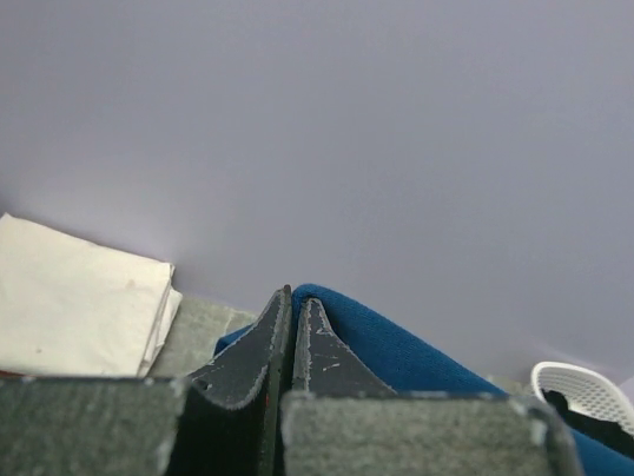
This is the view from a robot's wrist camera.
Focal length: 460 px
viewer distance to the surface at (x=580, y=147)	23 inches
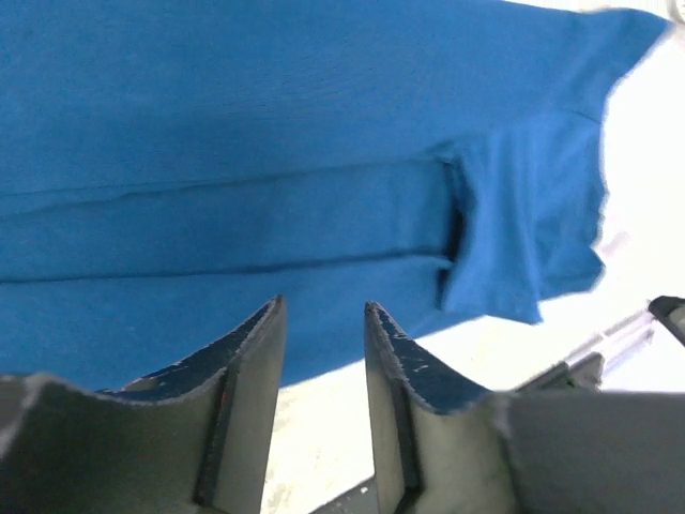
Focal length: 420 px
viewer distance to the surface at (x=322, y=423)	12 inches
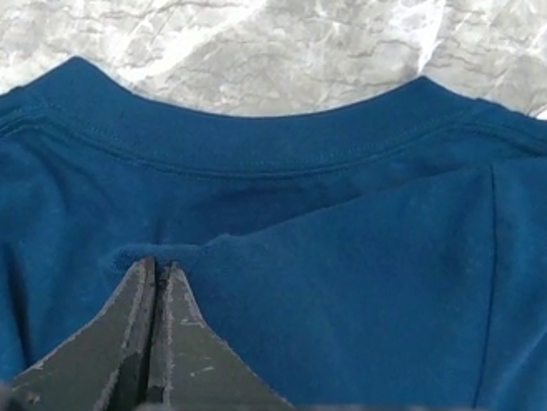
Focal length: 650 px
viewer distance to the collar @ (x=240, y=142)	10 inches
